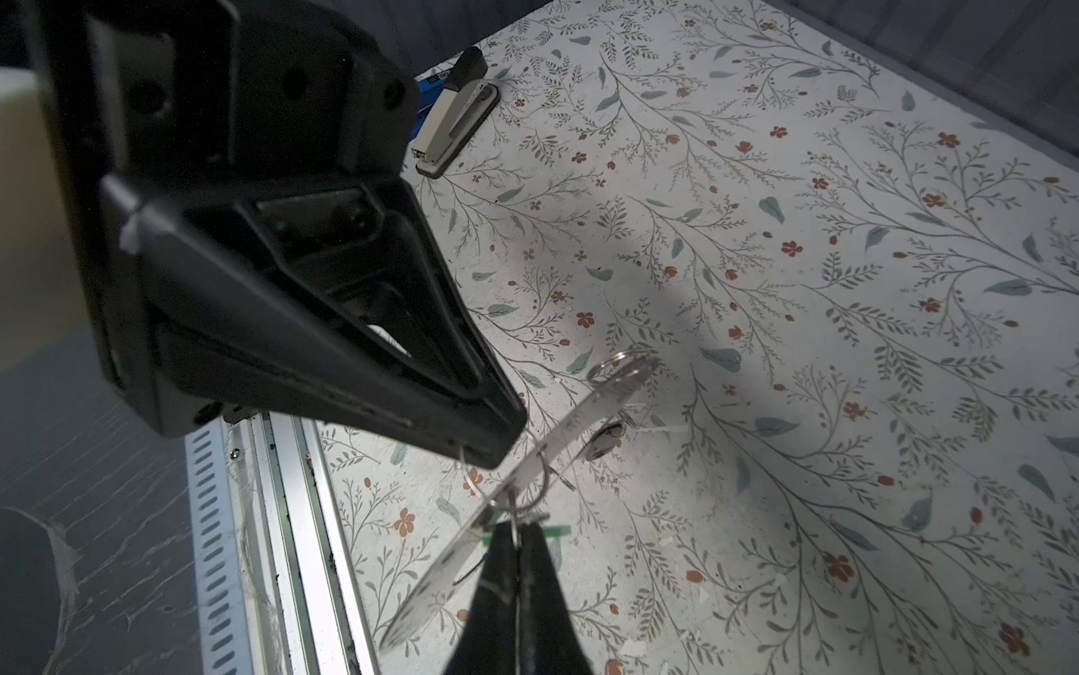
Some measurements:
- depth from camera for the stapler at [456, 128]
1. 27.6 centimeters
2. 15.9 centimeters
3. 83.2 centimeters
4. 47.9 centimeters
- 4. 47.9 centimeters
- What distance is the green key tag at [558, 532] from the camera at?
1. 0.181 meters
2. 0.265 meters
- 2. 0.265 meters
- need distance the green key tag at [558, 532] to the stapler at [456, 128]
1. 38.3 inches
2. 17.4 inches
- 2. 17.4 inches
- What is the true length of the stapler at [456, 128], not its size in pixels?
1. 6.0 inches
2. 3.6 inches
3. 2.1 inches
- 1. 6.0 inches
